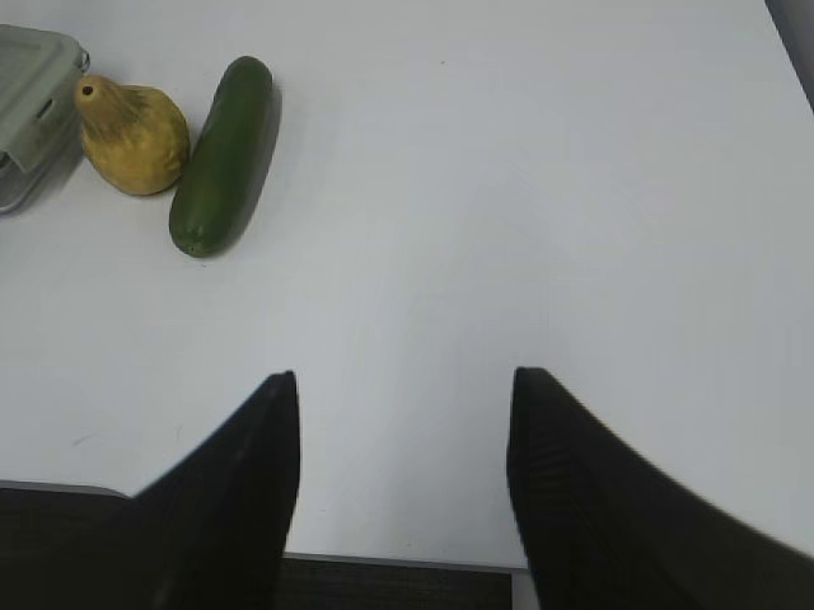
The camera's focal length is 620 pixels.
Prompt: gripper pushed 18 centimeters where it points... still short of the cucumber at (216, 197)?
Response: yes

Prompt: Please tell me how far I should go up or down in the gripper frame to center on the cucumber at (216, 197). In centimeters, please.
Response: down by 4.1 centimeters

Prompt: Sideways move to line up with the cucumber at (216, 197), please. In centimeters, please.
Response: left by 11.2 centimeters

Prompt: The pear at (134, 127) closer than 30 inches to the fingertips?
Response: yes

